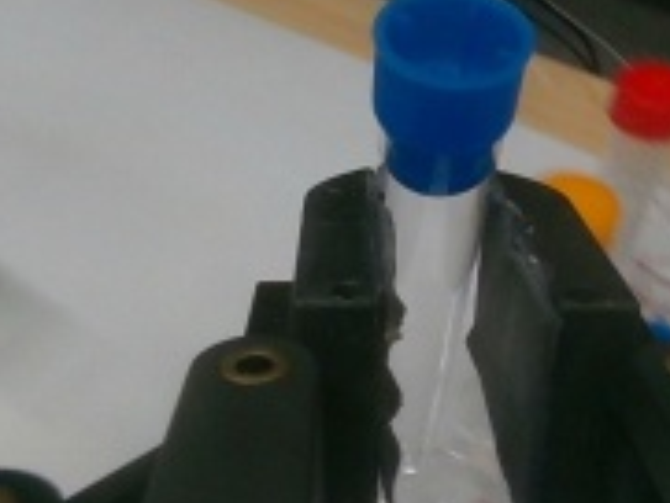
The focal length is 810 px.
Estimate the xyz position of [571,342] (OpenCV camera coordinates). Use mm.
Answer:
(21, 8, 73)

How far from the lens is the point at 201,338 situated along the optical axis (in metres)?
0.301

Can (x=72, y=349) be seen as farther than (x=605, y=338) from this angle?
Yes

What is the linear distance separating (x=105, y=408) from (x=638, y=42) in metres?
1.595

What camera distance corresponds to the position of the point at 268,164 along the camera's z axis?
0.372 m

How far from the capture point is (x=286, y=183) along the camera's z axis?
14.26 inches

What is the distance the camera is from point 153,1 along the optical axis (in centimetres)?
47.4

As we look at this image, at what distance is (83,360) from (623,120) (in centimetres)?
20.1

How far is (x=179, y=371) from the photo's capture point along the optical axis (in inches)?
11.43

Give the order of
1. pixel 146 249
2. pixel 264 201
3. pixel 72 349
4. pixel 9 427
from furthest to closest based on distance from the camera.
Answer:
pixel 264 201 > pixel 146 249 > pixel 72 349 > pixel 9 427

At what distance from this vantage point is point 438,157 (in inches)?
3.01

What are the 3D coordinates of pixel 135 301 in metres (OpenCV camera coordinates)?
(-0.077, 0.019, 0.312)

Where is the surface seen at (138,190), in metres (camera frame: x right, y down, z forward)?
(-0.086, -0.027, 0.356)

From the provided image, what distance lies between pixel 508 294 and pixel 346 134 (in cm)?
30.9

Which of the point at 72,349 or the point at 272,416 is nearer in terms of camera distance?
the point at 272,416

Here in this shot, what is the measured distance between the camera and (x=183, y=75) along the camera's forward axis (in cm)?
42.0

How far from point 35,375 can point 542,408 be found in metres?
0.246

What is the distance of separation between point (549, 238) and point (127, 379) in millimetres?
229

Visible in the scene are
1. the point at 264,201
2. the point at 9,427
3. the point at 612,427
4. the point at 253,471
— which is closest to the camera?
the point at 253,471

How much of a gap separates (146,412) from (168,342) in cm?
3.1

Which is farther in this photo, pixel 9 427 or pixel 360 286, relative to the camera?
pixel 9 427

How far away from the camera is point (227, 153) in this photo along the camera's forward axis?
0.375m

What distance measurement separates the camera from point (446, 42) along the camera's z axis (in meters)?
0.071
